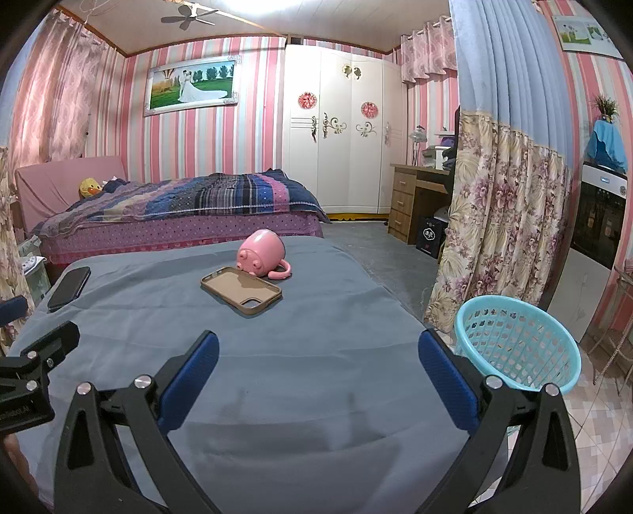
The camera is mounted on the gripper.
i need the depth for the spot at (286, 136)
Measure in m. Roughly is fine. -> 2.38 m
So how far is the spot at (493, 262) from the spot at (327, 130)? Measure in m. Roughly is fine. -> 2.25 m
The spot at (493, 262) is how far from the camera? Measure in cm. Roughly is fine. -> 86 cm
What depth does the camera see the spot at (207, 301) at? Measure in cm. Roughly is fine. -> 35 cm
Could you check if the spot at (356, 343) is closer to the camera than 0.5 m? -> Yes
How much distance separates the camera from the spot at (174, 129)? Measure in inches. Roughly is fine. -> 97 in
